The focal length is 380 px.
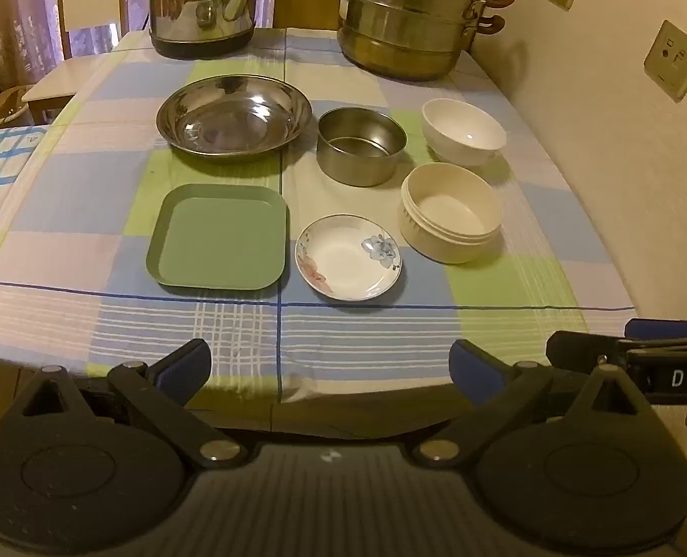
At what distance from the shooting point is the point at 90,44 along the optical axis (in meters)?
1.24

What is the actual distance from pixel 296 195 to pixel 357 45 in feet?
1.27

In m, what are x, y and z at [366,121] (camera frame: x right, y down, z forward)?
(0.032, -0.212, 0.476)

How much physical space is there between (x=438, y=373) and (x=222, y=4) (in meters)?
0.68

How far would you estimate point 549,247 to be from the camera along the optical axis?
441mm

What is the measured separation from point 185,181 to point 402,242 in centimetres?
26.5

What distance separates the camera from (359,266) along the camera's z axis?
0.37m

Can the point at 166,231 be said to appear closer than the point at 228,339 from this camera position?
No

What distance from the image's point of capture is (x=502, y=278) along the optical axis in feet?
1.30

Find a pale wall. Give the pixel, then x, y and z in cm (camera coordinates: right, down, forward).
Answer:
(616, 175), at (40.9, -14.4, 43.4)

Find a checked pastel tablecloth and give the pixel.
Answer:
(64, 255)

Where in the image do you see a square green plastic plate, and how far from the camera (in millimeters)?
(219,238), 371 millimeters

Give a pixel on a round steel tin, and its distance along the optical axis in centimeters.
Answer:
(361,145), 48.9 centimeters

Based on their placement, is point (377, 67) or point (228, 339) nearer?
point (228, 339)

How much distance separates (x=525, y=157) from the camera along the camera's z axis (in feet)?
1.81

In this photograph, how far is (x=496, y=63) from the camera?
0.71 meters

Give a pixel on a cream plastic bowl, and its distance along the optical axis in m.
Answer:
(451, 213), 0.445 m

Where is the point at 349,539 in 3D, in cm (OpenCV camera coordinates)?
(0.1, 3.7, 4.3)

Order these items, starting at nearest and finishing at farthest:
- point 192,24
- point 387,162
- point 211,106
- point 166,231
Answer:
point 166,231
point 387,162
point 211,106
point 192,24

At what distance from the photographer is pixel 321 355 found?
0.32 metres

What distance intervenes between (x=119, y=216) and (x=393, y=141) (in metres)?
0.35

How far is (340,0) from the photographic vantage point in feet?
1.85

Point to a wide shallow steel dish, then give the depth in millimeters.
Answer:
(234, 120), 480 millimeters
